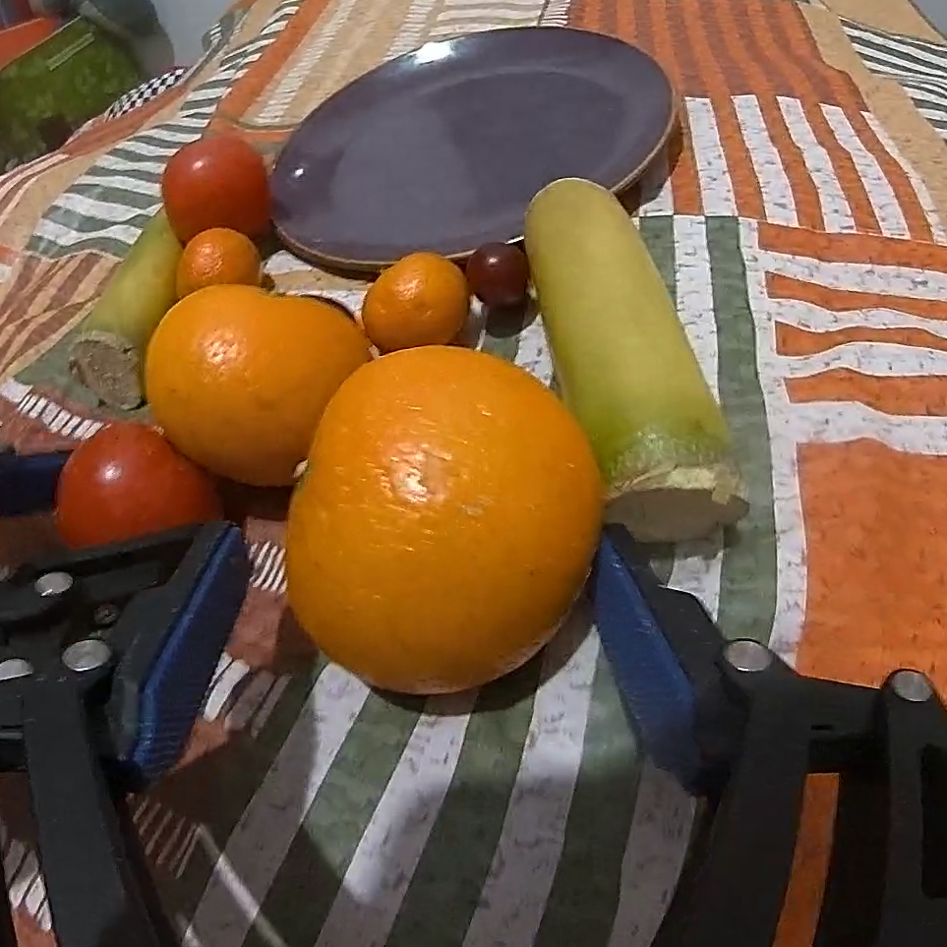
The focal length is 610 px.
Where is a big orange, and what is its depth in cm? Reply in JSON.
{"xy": [443, 516], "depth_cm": 9.1}
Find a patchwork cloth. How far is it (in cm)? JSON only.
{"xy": [787, 202], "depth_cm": 18.7}
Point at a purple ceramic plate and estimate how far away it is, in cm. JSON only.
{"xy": [432, 152], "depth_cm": 26.8}
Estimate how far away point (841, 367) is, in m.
0.139
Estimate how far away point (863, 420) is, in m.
0.125
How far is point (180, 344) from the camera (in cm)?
14.3
